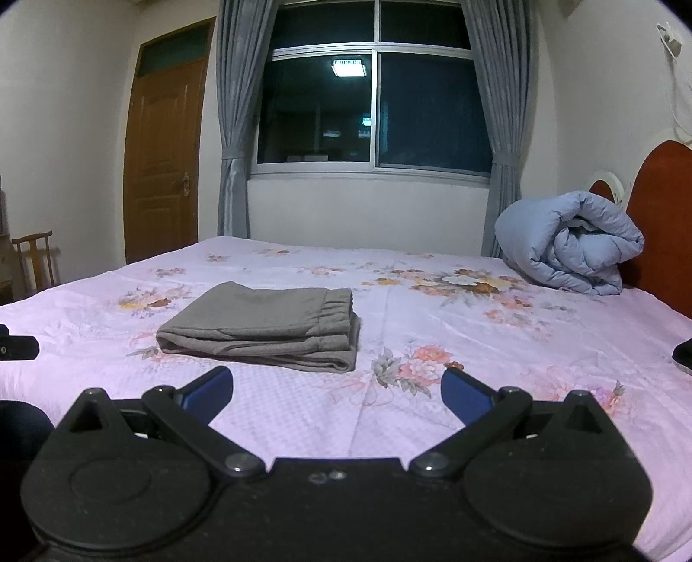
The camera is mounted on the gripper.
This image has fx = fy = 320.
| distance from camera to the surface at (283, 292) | 0.59 metres. |
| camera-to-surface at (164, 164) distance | 2.04 metres. |
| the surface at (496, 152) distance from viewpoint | 1.62 metres. |
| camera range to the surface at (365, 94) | 1.80 metres. |
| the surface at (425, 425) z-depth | 0.31 metres. |
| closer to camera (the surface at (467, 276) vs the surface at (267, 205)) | The surface at (467, 276). |
